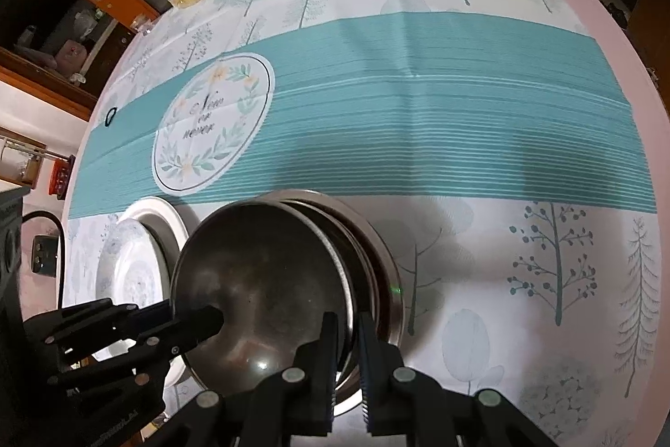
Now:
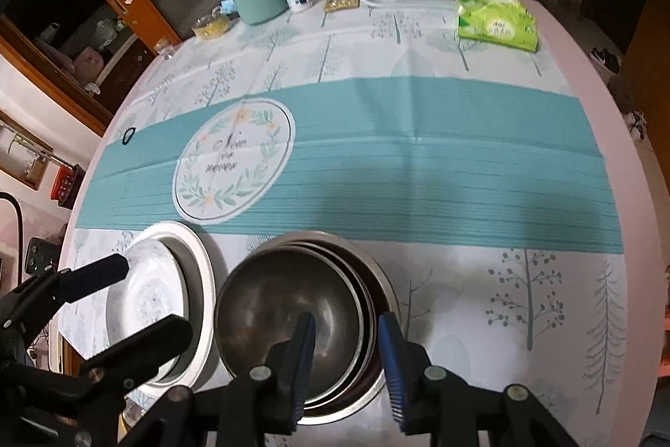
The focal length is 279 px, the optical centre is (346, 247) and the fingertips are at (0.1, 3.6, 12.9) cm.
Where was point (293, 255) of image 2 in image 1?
[263, 212]
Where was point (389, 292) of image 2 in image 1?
[386, 256]
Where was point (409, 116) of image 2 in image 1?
[404, 52]
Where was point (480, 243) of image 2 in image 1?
[497, 194]
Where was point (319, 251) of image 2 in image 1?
[295, 206]
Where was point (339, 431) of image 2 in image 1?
[341, 421]
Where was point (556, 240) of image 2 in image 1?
[583, 193]
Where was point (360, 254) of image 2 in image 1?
[345, 213]
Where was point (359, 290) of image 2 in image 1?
[341, 253]
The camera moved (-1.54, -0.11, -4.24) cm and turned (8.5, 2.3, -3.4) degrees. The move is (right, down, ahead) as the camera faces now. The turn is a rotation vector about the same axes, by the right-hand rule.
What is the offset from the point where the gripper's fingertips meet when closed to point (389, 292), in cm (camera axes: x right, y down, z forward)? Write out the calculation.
In image 1: (386, 256)
Lens distortion: small
Without the rotation = (386, 256) rotated by (-8.5, -2.3, 3.4) degrees = (373, 300)
Shift in x = 373 - 389 = -16 px
Pixels from centre = 373 - 346 = 27 px
Depth = (focal length × move right - pixels from centre × move ahead) / shift = (279 × (-1.54) - 27 × (-4.24)) / (-16) = (-429.66 - (-114.48)) / (-16) = -315.18 / (-16) = 19.7 cm
Right of the camera = (x - centre x) × depth / focal length = (389 - 346) × 19.7 / 279 = 3.0 cm
Down from the camera = (y - centre y) × depth / focal length = (292 - 247) × 19.7 / 279 = 3.2 cm
Offset = (right, down, depth) - fingertips = (3.0, 3.2, 19.7) - (0.1, 3.6, 12.9) = (2.9, -0.4, 6.8) cm
Is that point where the fingertips would close? no
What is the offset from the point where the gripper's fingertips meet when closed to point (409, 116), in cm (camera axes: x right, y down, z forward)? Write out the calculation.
In image 1: (404, 52)
Lens distortion: too large to triangulate
Depth by eye ≈ 28.9 cm
Right of the camera ≈ 7.3 cm
Down from the camera ≈ -15.1 cm
Offset = (right, down, depth) - fingertips = (7.3, -15.1, 28.9) - (0.1, 3.6, 12.9) = (7.2, -18.7, 16.0) cm
Is that point where the fingertips would close? no
